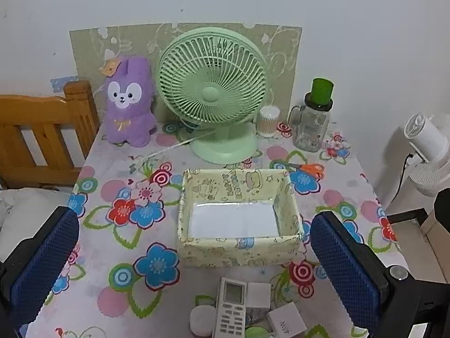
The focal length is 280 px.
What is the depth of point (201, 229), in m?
0.509
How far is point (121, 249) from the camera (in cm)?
48.1
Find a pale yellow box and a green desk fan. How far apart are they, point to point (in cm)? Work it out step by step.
Pale yellow box: pixel (223, 185), depth ≈ 52.5 cm
Green desk fan: pixel (210, 72), depth ≈ 48.1 cm
Offset across the image ≈ 20.8 cm
Depth offset = 52.5 - 48.1 = 4.4 cm
Distance = √(offset across the image² + depth offset²) = √(20.8² + 4.4²) = 21.3 cm
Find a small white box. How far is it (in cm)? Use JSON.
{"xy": [286, 323], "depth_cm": 33.4}
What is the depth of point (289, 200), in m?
0.458
